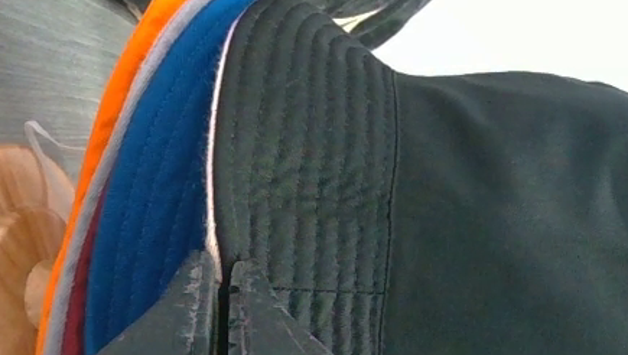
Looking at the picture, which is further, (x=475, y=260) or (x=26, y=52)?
(x=26, y=52)

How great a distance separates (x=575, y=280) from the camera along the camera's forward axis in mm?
204

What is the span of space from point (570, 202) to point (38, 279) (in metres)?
0.22

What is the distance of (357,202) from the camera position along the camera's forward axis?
7.76 inches

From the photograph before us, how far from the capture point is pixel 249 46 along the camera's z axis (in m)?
0.18

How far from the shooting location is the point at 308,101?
7.55 inches

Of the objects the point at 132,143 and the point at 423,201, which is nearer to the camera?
the point at 132,143

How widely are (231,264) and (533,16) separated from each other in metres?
0.82

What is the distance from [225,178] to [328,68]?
0.06 metres

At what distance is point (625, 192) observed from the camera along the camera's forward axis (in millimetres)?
224

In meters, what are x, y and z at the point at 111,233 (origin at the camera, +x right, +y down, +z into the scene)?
(-0.052, 0.014, 0.155)

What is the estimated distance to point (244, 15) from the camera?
0.611ft

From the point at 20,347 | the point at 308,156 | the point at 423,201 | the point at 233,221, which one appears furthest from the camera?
the point at 20,347

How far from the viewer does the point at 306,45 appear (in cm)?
19.9

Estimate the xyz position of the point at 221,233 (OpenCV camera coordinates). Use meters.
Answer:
(-0.023, 0.014, 0.150)

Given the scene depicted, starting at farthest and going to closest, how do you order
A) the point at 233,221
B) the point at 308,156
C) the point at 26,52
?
the point at 26,52
the point at 308,156
the point at 233,221

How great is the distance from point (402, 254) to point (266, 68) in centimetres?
7.4

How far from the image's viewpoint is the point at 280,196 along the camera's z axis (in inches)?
6.95

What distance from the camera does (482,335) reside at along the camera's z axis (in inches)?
7.83

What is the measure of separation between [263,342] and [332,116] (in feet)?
0.38

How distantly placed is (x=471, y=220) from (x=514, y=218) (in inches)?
0.53

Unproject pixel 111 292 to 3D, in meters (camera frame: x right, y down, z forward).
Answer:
(-0.051, 0.029, 0.151)

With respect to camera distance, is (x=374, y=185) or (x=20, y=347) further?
(x=20, y=347)
